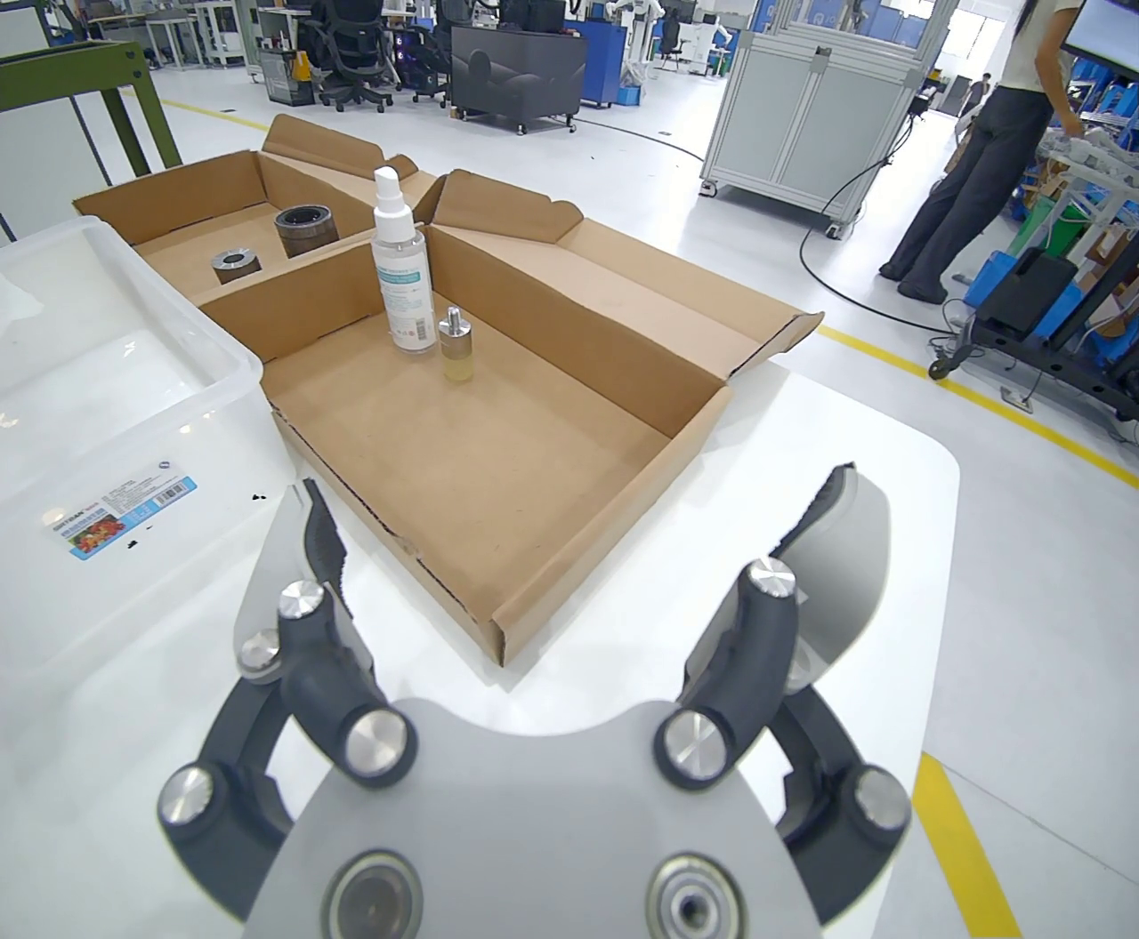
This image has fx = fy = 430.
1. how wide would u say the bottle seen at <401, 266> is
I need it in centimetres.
Best guess: 3.9 cm.
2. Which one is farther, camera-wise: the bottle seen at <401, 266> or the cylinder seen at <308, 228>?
That would be the cylinder.
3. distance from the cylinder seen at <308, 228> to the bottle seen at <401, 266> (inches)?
Estimated: 5.4 in.
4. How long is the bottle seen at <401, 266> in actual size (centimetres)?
That's around 14.1 cm.
